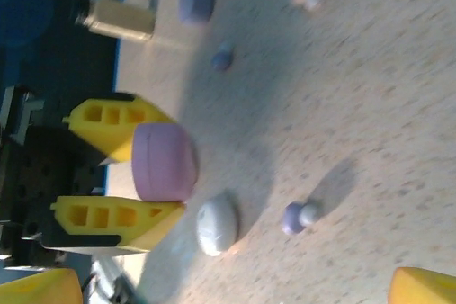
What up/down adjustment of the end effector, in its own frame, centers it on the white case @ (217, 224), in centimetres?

Move 10.9 cm down.

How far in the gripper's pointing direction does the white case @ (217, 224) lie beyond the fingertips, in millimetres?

170 mm ahead.

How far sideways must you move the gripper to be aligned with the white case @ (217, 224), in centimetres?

About 1.2 cm left.

